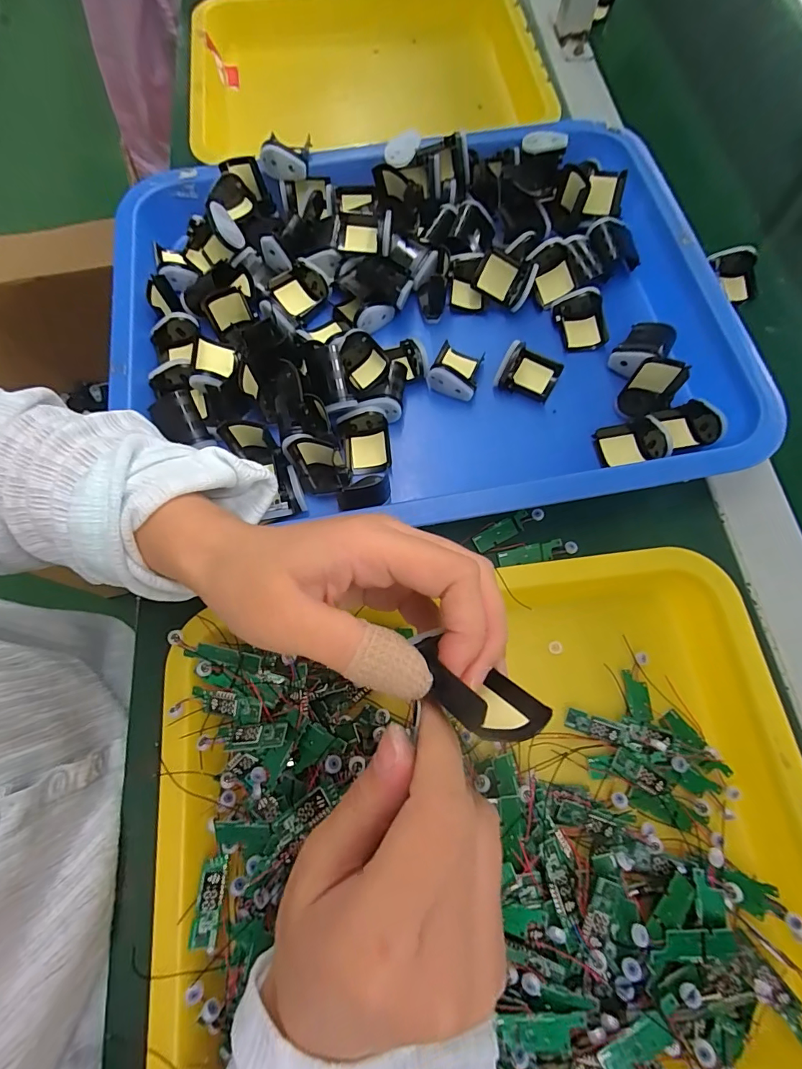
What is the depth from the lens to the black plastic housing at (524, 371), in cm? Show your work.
Edges: (502, 360), (555, 386)
Actual size across the view ≈ 4.4 cm
Apparent size = √((555 − 502)² + (386 − 360)²) = 59 px
Focal length ≈ 440 px
Distance = focal length × actual size / apparent size = 440 × 4.4 / 59 = 32.8 cm
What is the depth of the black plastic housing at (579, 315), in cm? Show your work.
Edges: (582, 288), (582, 352)
Actual size across the view ≈ 4.9 cm
Apparent size = 352 − 288 = 64 px
Distance = focal length × actual size / apparent size = 440 × 4.9 / 64 = 33.7 cm
